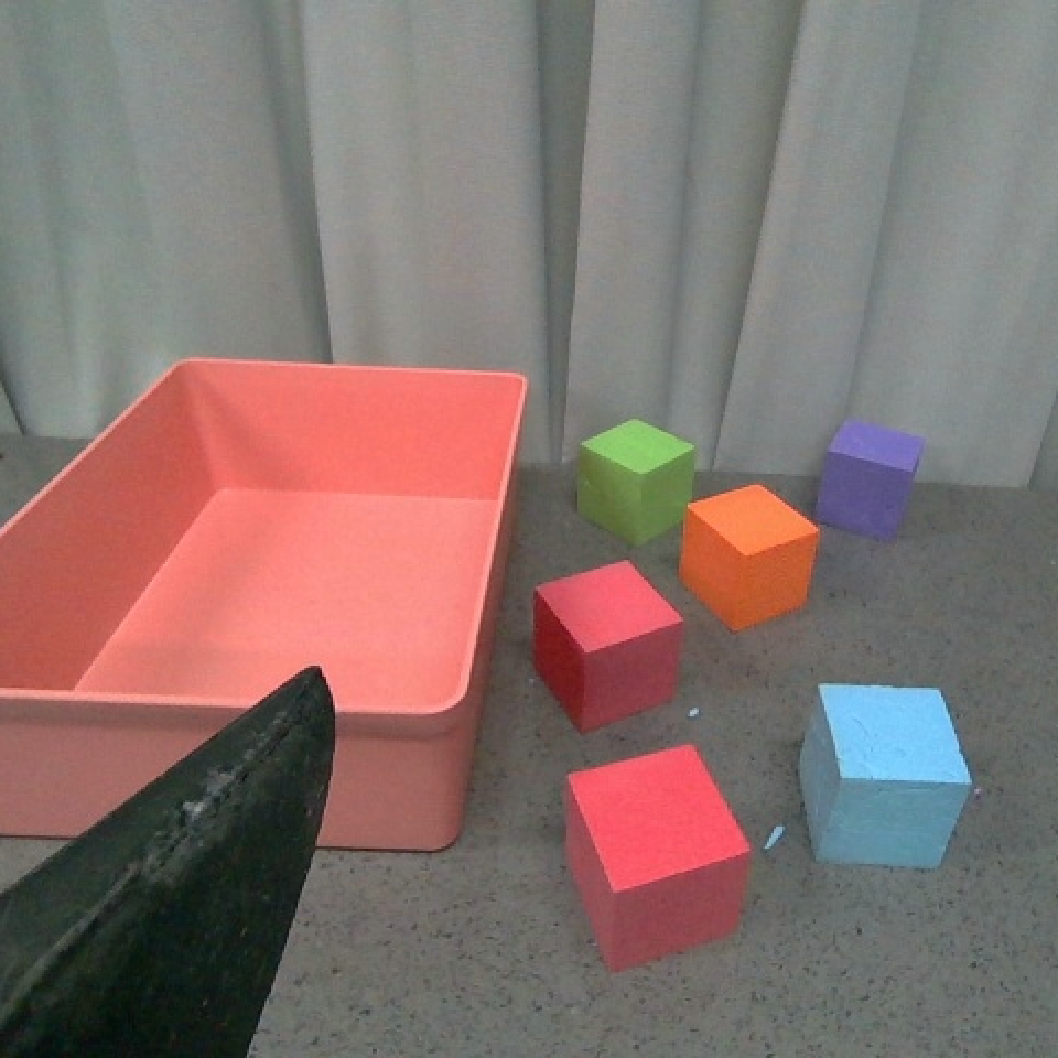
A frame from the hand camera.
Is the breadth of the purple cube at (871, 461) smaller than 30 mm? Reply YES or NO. NO.
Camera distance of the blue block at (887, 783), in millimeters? 387 mm.
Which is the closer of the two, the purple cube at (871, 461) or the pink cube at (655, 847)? The pink cube.
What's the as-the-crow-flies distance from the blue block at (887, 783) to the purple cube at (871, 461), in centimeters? 30.6 cm.
